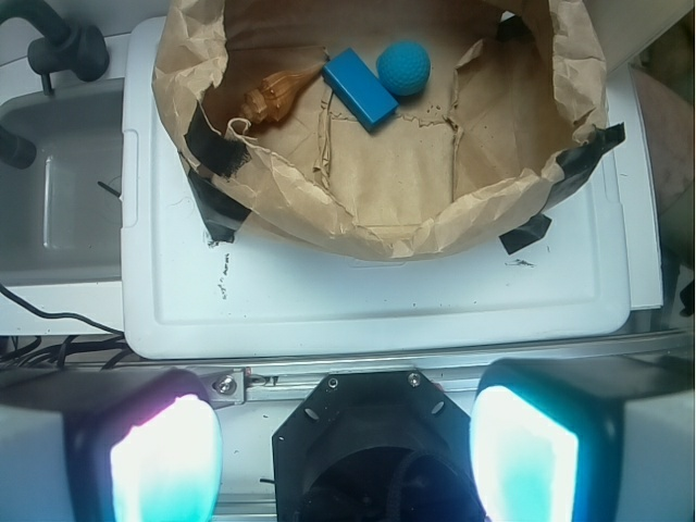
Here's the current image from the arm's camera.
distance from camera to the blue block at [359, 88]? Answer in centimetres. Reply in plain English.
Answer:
The blue block at [359, 88] appears at a camera distance of 27.4 cm.
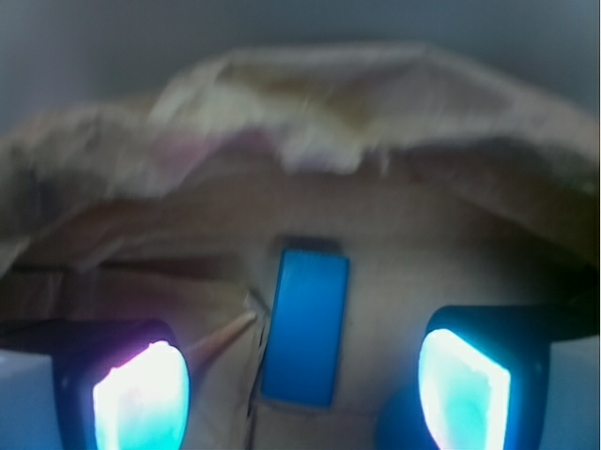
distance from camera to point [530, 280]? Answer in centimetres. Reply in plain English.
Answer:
Point [530, 280] appears at a camera distance of 13.0 cm.
